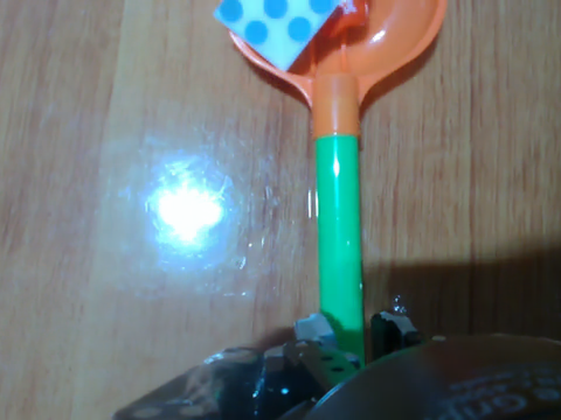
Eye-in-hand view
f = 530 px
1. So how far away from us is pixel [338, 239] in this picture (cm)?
22.4 cm
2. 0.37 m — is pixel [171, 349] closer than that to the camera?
yes
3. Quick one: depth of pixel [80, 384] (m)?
0.257 m
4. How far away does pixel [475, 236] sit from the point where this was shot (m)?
0.263 m
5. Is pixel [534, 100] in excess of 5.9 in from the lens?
yes
